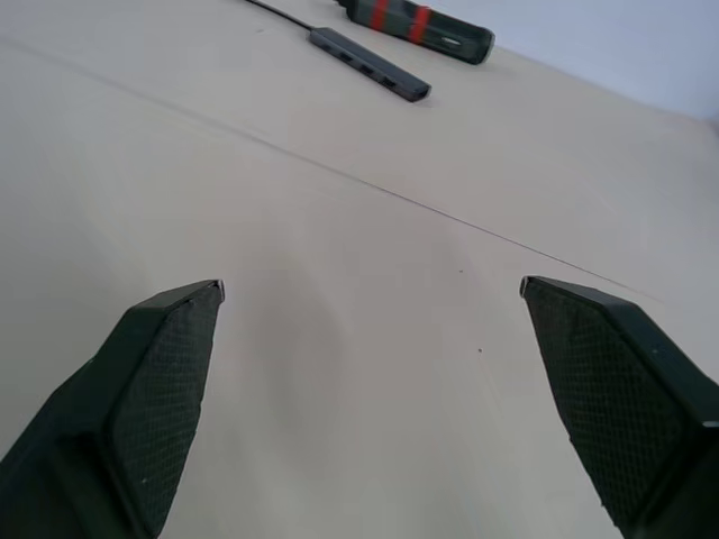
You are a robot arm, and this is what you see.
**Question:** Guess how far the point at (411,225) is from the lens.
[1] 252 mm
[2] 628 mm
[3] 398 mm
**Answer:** 1

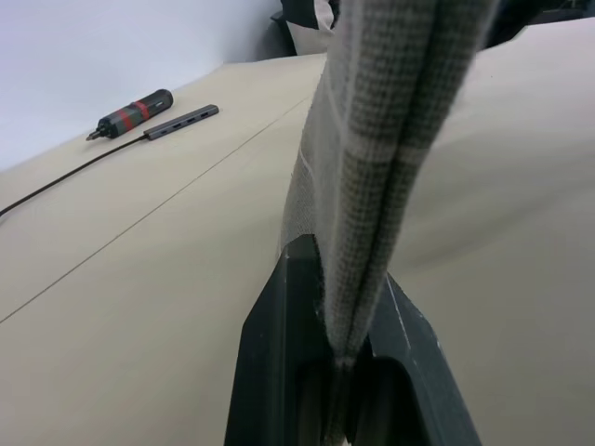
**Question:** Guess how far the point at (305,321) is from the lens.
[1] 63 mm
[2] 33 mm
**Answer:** 1

